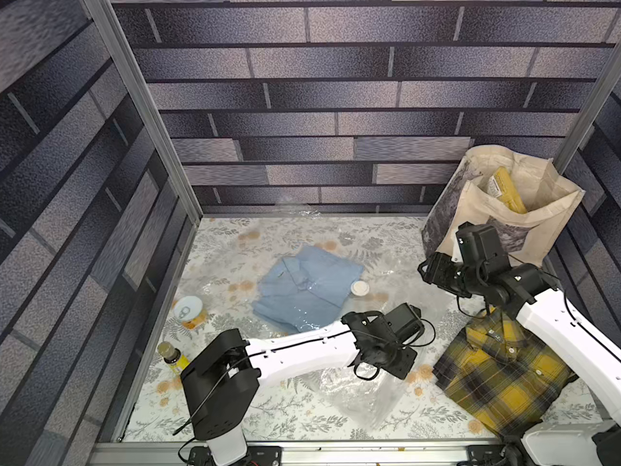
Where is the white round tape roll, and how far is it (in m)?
(187, 308), 0.934 m
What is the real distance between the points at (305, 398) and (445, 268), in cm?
46.3
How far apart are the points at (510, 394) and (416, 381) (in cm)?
21.5
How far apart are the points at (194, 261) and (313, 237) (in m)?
0.39
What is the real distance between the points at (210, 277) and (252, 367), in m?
0.69
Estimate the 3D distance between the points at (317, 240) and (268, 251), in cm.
16.7
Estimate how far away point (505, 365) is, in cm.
83.7
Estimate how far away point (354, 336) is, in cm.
57.1
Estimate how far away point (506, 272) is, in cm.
55.5
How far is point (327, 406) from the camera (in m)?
0.84
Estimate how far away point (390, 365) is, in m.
0.71
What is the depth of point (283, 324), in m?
0.94
